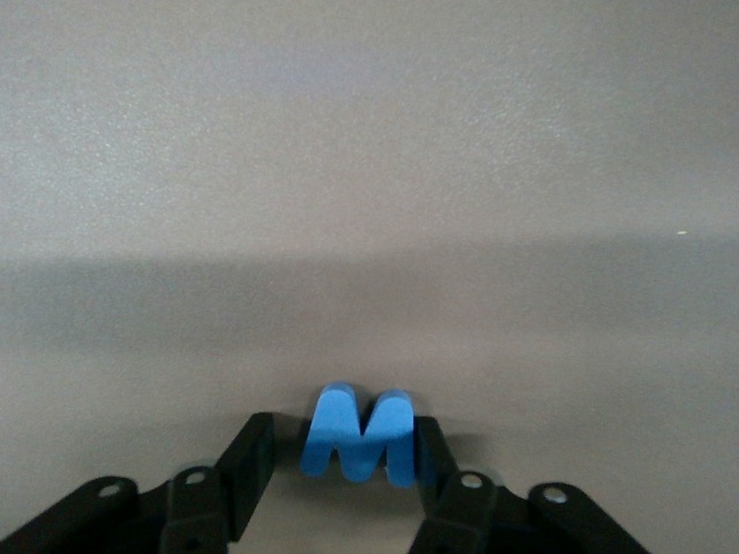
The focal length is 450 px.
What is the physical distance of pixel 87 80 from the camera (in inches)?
5.19

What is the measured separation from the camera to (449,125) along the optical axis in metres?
0.13

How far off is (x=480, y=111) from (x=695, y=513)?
150 millimetres

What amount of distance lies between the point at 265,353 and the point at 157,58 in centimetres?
9.4

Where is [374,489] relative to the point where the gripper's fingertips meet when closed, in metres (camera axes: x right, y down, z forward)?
(0.011, 0.008, -0.014)

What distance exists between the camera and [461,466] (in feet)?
0.49

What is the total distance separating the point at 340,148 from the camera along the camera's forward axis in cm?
13.4

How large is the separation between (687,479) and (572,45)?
0.470 ft

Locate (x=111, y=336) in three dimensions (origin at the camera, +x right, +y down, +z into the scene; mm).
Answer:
(-85, 18, 144)

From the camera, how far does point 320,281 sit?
0.14m

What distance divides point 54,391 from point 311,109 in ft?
0.41

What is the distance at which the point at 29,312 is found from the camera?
0.470ft

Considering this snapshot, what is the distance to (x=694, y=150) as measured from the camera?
0.13 metres

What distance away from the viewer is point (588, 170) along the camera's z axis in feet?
0.44

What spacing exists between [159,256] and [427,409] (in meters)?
0.10

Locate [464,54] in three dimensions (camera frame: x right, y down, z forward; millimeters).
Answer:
(26, -66, 129)

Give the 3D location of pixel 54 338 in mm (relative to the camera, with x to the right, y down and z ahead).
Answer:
(-104, 19, 145)

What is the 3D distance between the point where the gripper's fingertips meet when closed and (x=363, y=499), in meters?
0.02

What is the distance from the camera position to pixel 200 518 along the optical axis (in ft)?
0.30

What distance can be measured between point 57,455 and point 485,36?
0.630ft

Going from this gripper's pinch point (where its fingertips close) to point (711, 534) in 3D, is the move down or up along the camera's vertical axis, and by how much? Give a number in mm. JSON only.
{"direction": "down", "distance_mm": 23}

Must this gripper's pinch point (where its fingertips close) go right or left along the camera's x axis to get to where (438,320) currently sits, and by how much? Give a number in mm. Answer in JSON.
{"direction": "right", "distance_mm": 31}
